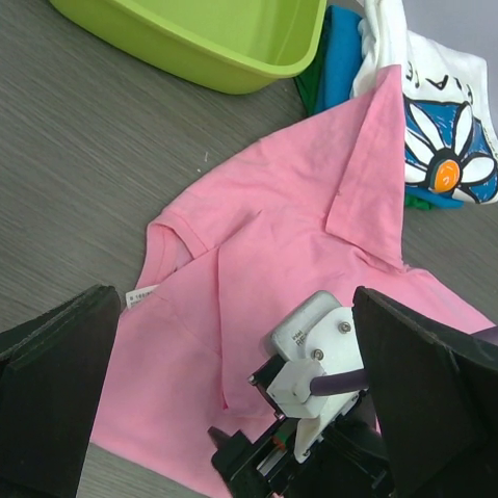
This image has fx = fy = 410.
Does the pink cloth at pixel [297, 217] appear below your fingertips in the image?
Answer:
no
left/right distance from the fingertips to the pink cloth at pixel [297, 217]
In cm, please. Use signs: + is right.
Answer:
6.1
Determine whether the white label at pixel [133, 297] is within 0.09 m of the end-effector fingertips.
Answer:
no
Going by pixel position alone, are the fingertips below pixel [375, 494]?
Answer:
no
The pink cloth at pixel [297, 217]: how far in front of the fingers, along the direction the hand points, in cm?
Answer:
21.8
